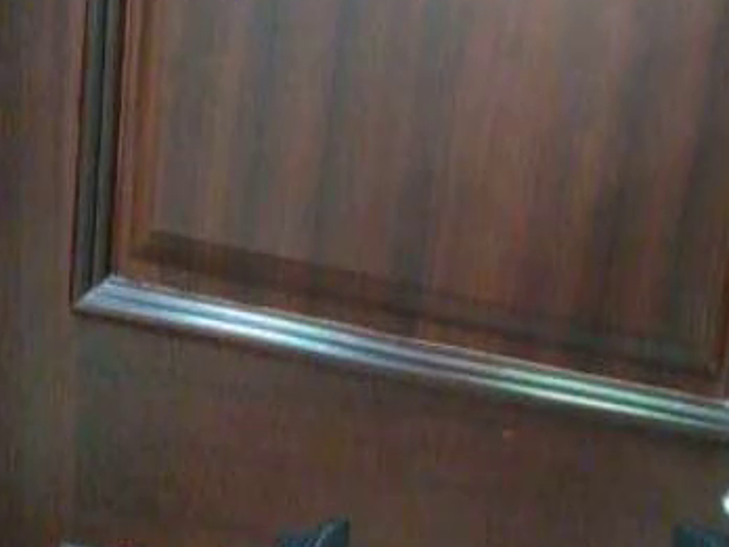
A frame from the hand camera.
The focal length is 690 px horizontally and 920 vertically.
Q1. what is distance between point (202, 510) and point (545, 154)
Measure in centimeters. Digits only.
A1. 29.1

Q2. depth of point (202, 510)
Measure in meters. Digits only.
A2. 0.482

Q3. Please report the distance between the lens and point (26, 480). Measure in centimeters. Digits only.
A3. 49.9

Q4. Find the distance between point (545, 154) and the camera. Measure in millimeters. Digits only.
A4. 428

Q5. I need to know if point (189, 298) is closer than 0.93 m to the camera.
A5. yes

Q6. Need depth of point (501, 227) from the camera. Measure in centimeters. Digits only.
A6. 43.8

